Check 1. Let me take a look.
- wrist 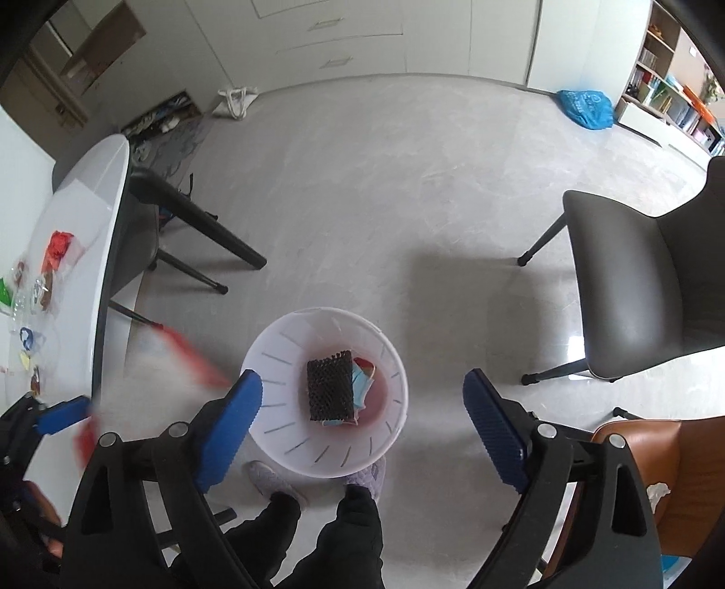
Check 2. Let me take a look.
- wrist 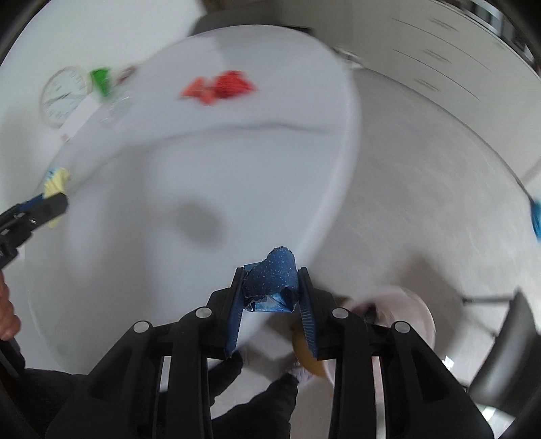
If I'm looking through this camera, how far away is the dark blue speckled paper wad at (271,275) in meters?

around 0.101 m

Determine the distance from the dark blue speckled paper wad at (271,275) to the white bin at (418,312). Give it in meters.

around 0.433 m

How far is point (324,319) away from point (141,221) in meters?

around 0.264 m

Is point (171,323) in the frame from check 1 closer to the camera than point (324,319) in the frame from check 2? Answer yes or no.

no

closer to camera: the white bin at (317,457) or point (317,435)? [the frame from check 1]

the white bin at (317,457)

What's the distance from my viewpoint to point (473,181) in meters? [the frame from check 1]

around 1.041 m

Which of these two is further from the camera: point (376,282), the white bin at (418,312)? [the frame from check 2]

point (376,282)

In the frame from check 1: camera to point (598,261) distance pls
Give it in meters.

around 0.429 m

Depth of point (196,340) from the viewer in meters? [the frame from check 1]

around 1.014 m

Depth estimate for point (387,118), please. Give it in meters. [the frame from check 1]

around 1.234 m

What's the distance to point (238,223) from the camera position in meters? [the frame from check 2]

around 0.217 m

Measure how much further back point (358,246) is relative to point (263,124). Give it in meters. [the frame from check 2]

around 0.633 m

